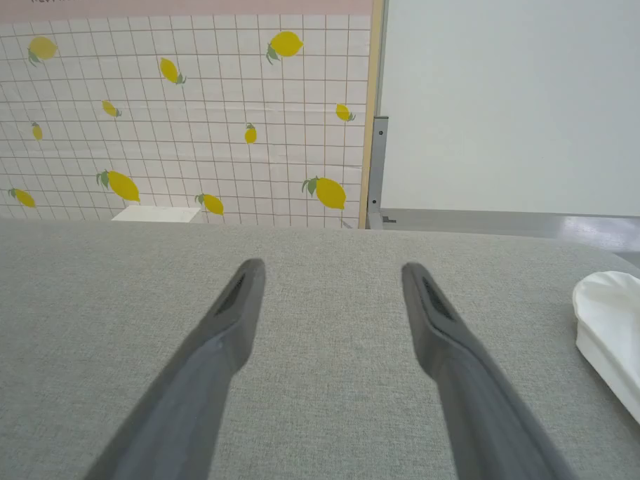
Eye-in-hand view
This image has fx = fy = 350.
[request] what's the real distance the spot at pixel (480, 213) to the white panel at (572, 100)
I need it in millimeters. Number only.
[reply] 394
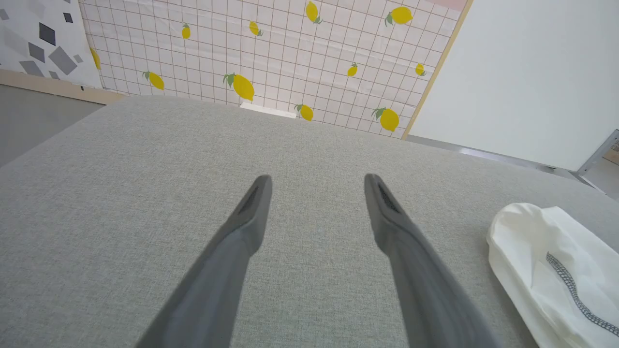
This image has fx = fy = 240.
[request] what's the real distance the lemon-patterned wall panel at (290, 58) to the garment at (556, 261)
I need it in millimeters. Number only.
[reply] 847
